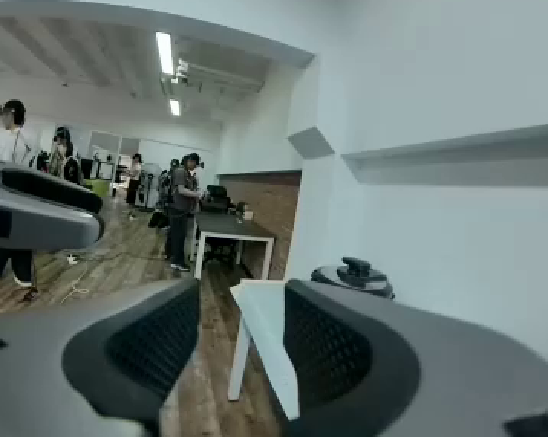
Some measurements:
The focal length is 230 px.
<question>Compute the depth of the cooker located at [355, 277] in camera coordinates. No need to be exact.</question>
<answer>Somewhere near 0.7 m.</answer>
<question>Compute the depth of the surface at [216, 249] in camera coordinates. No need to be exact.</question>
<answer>Somewhere near 3.5 m.</answer>
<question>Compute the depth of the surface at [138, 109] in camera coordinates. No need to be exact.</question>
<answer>Somewhere near 4.0 m.</answer>
